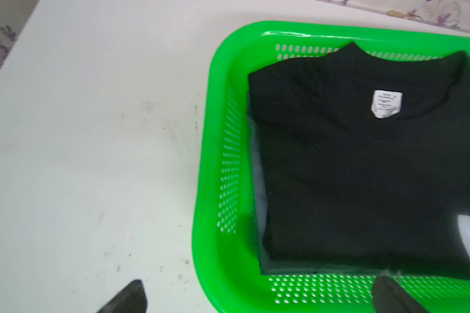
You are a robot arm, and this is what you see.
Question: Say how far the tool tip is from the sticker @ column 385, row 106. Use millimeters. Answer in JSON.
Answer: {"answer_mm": 260}

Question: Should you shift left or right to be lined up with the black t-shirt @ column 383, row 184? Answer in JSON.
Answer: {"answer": "right"}

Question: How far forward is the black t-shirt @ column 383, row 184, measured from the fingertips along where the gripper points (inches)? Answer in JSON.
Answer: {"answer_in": 6.3}

